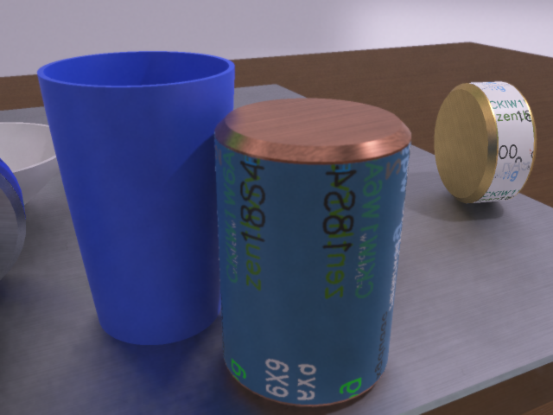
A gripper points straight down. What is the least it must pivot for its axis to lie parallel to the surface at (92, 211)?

approx. 5°

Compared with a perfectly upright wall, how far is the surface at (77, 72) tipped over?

approx. 3°

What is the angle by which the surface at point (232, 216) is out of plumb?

approx. 0°

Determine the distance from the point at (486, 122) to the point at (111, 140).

approx. 25 cm

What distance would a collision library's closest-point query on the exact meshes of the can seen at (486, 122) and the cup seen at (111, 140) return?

approx. 19 cm

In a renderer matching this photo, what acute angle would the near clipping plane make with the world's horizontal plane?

approx. 66°

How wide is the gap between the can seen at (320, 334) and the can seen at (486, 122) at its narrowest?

approx. 15 cm

